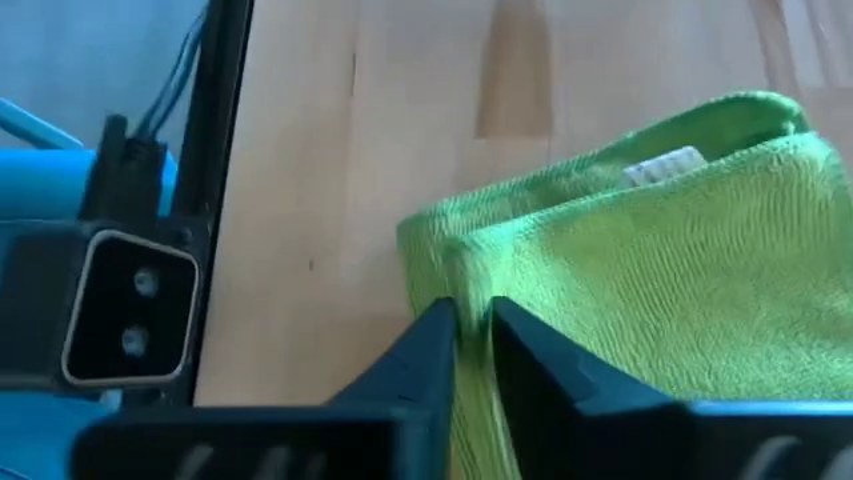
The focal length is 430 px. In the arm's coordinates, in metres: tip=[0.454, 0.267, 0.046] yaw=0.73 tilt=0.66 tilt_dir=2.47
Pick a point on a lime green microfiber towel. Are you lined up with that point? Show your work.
Lime green microfiber towel: at (685, 271)
Spot straight below the gripper: (472, 315)
Error right in the image: about 0.063 m
Error up in the image: about 0.015 m
Image right, in the arm's axes = (cos(yaw), sin(yaw)) = (cos(0.73), sin(0.73)) = (0.745, 0.667)
Image up, in the arm's axes = (-sin(yaw), cos(yaw)) = (-0.667, 0.745)
Move = error right * image right + error up * image up = 0.063 * (0.745, 0.667) + 0.015 * (-0.667, 0.745) = (0.037, 0.053) m
Goal = tip + move = (0.454, 0.267) + (0.037, 0.053) = (0.491, 0.320) m
Length of the move = sqrt(0.037^2 + 0.053^2) = 0.065 m
Lined up (within 0.02 m)? 0.065 >= 0.02, so no
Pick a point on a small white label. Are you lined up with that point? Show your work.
Small white label: at (683, 160)
Spot straight below the gripper: (472, 315)
Error right in the image: about 0.067 m
Error up in the image: about 0.050 m
Image right, in the arm's axes = (cos(yaw), sin(yaw)) = (cos(0.73), sin(0.73)) = (0.745, 0.667)
Image up, in the arm's axes = (-sin(yaw), cos(yaw)) = (-0.667, 0.745)
Move = error right * image right + error up * image up = 0.067 * (0.745, 0.667) + 0.050 * (-0.667, 0.745) = (0.017, 0.082) m
Goal = tip + move = (0.454, 0.267) + (0.017, 0.082) = (0.471, 0.349) m
Length of the move = sqrt(0.017^2 + 0.082^2) = 0.084 m
Lined up (within 0.02 m)? 0.084 >= 0.02, so no
